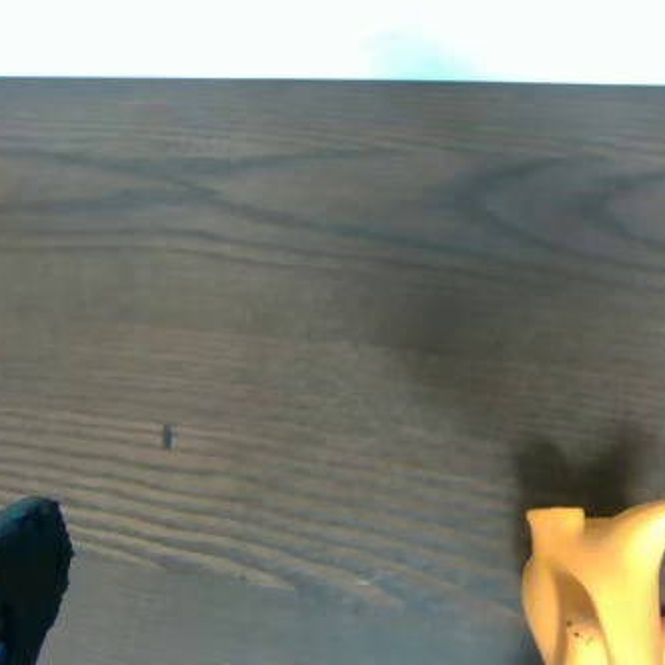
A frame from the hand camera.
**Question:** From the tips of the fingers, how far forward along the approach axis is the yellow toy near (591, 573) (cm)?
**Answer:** Estimated 12.7 cm.

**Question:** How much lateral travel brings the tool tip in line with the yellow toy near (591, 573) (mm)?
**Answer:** 98 mm right.

